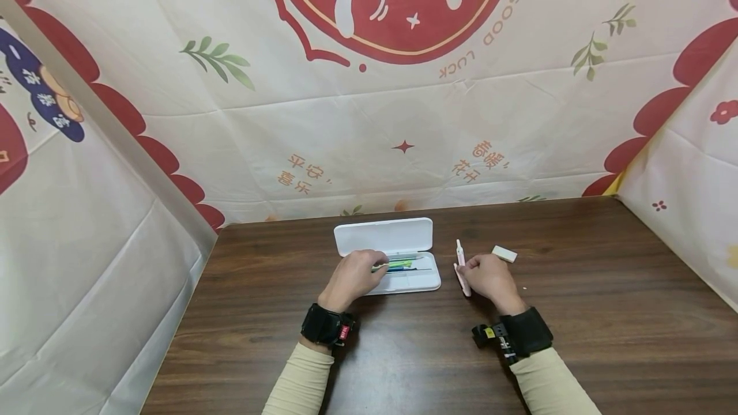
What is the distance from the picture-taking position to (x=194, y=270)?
663 mm

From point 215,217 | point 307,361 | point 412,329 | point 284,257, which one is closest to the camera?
point 307,361

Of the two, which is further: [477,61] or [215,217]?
[215,217]

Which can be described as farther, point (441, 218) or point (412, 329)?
point (441, 218)

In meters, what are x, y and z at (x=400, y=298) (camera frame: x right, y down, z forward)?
(0.082, 0.199, 0.537)

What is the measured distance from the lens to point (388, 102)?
0.464 m

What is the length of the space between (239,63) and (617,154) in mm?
758

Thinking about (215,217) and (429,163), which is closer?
(429,163)

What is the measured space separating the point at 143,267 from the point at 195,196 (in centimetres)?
22.1

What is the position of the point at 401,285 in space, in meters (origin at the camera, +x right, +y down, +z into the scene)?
(0.087, 0.174, 0.548)

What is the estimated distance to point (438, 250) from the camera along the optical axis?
59.7cm

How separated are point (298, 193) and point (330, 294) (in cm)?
29.1

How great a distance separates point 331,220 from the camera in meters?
0.729

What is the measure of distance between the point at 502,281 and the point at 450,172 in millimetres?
272

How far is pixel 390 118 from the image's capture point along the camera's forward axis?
490 mm

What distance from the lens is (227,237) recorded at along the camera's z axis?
709 millimetres

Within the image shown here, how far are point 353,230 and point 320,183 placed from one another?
0.143 metres

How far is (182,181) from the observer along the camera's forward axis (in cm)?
62.3

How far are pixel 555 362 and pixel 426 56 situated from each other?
19.64 inches

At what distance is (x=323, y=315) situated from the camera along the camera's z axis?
0.416 metres

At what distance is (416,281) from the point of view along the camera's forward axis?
0.549m

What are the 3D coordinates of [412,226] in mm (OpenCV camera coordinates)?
(111, 44, 561)

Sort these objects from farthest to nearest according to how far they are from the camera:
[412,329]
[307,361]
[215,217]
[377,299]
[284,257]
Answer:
[215,217] → [284,257] → [377,299] → [412,329] → [307,361]
